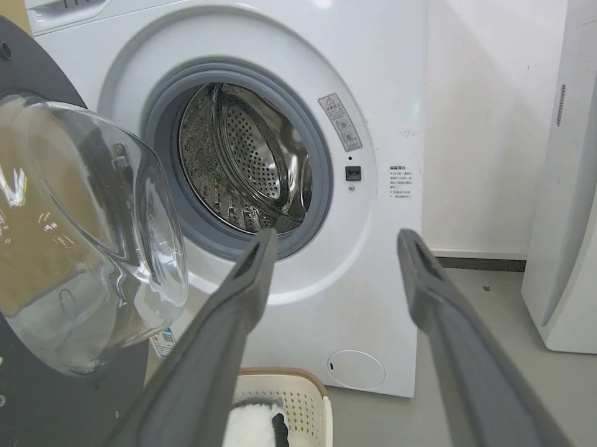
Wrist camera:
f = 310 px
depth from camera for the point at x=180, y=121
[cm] 55.3 cm.
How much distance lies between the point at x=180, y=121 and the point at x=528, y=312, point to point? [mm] 904 mm.
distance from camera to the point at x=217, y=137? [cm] 92.7 cm.
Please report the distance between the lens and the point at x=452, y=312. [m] 0.075 m.
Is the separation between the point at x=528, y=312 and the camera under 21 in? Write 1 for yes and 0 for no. 0
